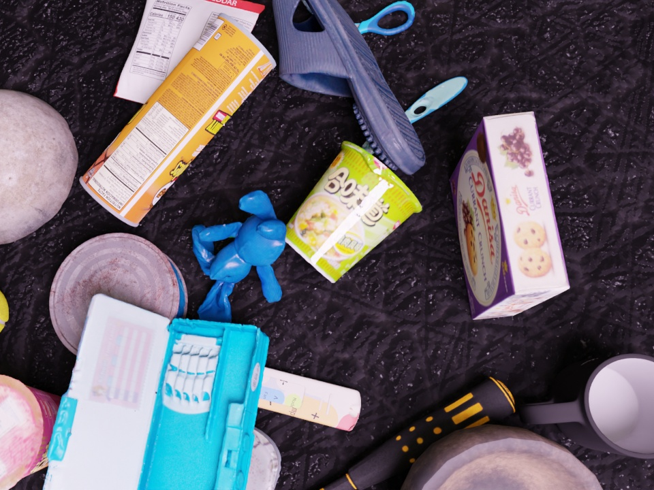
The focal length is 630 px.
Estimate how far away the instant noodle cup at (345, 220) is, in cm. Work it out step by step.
Edges: (388, 168), (306, 260)
True span across the line of sight ≈ 11.8 cm
Span in the image = √((388 - 306)² + (260 - 168)²) = 123 px
Depth = focal length · true span / span in the image = 630 · 11.8 / 123 = 60.4 cm
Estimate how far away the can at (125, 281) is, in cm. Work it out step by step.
Edges: (49, 316), (179, 270)
True span across the line of sight ≈ 13.8 cm
Span in the image = √((179 - 49)² + (316 - 270)²) = 138 px
Depth = focal length · true span / span in the image = 630 · 13.8 / 138 = 63.0 cm
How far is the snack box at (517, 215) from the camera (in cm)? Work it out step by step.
Edges: (487, 117), (522, 312)
True span across the line of sight ≈ 17.1 cm
Span in the image = √((522 - 487)² + (312 - 117)²) = 198 px
Depth = focal length · true span / span in the image = 630 · 17.1 / 198 = 54.4 cm
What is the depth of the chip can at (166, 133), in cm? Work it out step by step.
Edges: (254, 36), (104, 208)
True span across the line of sight ≈ 23.0 cm
Span in the image = √((254 - 104)² + (208 - 36)²) = 228 px
Depth = focal length · true span / span in the image = 630 · 23.0 / 228 = 63.6 cm
